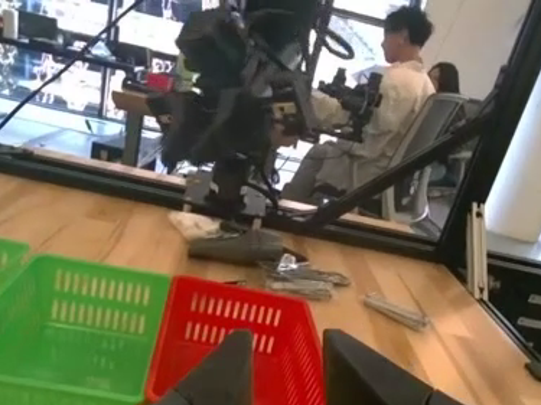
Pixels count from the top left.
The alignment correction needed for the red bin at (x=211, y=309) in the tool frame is 0.044 m to the left and 0.111 m down.
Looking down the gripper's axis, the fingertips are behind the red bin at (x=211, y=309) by 0.254 m.
